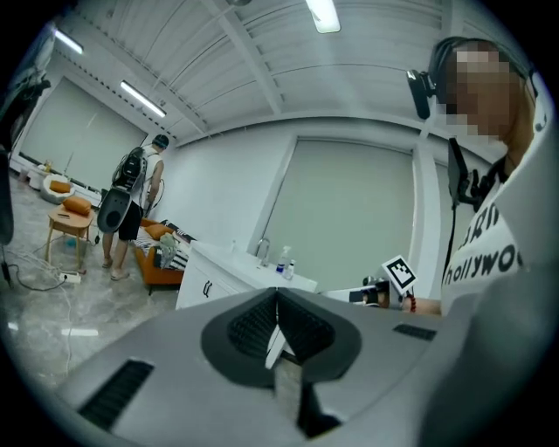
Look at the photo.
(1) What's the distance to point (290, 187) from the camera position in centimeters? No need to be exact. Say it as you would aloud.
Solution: one hundred sixty centimetres
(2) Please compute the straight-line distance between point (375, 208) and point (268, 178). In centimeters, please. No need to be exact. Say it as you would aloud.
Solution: one hundred twenty-four centimetres
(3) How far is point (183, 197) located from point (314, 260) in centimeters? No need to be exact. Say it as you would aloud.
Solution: two hundred fifty-six centimetres
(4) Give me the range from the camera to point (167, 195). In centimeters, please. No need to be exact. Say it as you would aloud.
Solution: two hundred sixty-six centimetres
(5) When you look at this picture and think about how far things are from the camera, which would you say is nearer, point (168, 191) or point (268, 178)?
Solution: point (268, 178)
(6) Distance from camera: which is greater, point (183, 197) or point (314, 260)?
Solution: point (183, 197)
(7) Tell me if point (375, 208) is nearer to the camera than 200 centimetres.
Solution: yes
